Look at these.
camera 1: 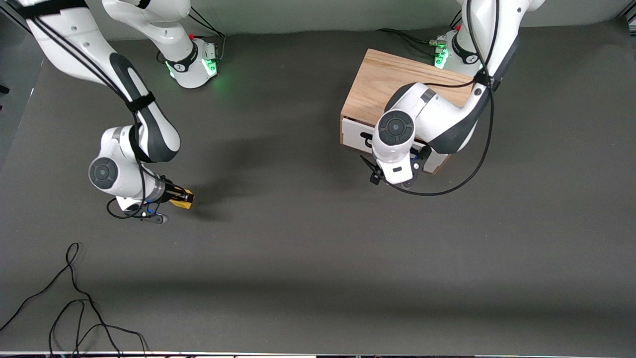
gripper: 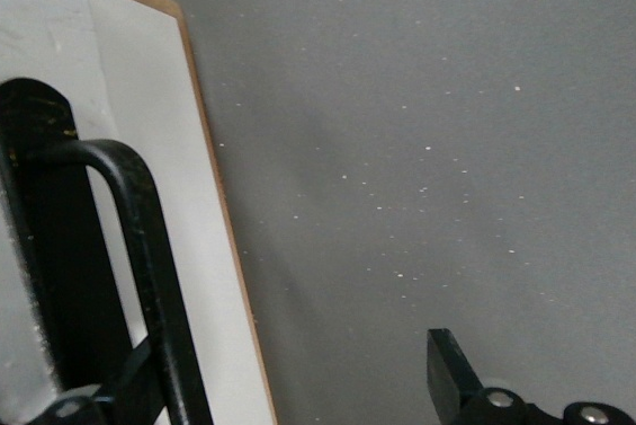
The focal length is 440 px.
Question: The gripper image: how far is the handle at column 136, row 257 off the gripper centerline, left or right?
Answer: Left: 4.2 cm

